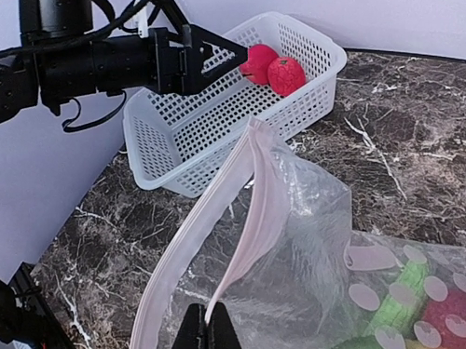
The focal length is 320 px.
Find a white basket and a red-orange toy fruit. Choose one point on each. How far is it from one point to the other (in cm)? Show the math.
White basket: at (180, 137), depth: about 62.2 cm
Red-orange toy fruit: at (285, 72), depth: about 49.8 cm
Difference across the image: about 20.6 cm
Depth difference = 62.2 - 49.8 = 12.4 cm
Distance = sqrt(difference across the image^2 + depth difference^2) = sqrt(20.6^2 + 12.4^2) = 24.0 cm
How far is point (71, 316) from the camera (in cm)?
47.3
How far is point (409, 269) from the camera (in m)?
0.259
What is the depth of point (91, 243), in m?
0.564
